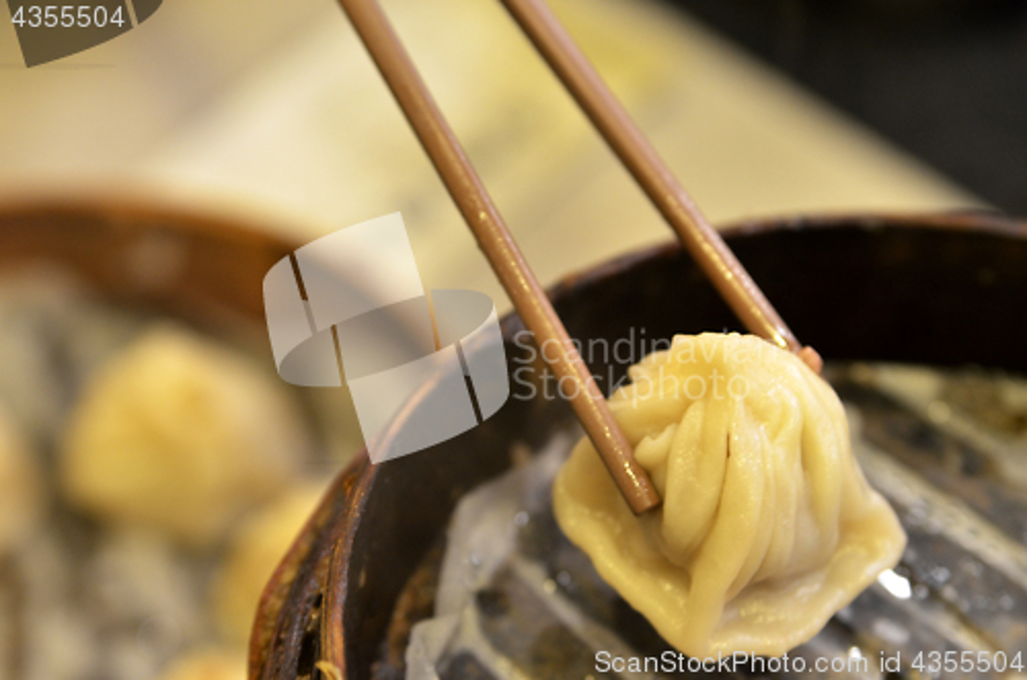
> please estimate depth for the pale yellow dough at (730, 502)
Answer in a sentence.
From the look of it, the pale yellow dough at (730, 502) is 19.8 centimeters from the camera.
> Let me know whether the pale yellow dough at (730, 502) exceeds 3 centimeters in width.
yes
